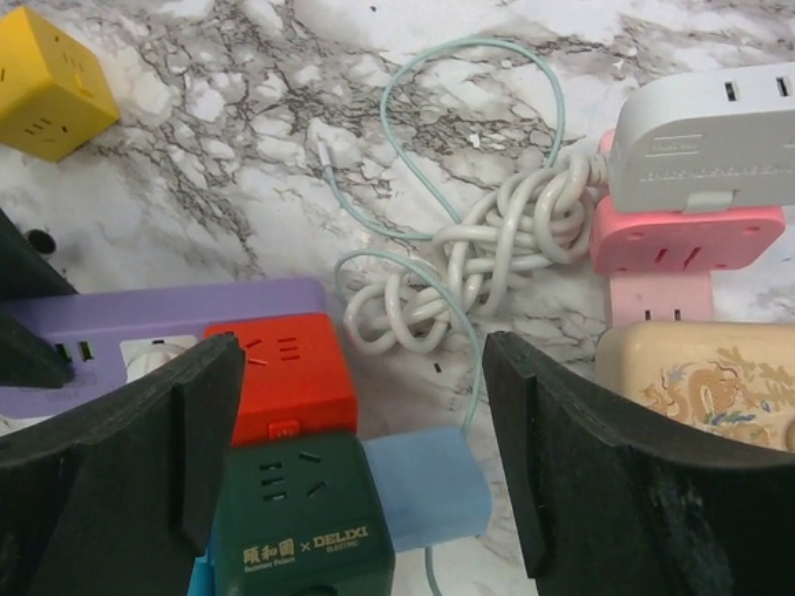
Prompt: To make the white plug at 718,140 as far from the camera as the pink charger, which way would the white plug need to move, toward the camera or away from the camera?
Response: away from the camera

Prompt: Moving from the yellow cube at 32,87 to the pink charger, does the horizontal pixel coordinate increase?
Response: yes

Prompt: In image pixel coordinates, with x growing rightward, does the white plug have a larger x value than the yellow cube at 32,87?
Response: yes

Prompt: Turning the camera which way, left or right, would succeed in moving the white plug toward the centre of the frame?
Response: right

Prompt: With two side-by-side cameras at this spot, which would have the smaller pixel offset between views: the pink charger or the white plug?
Response: the pink charger

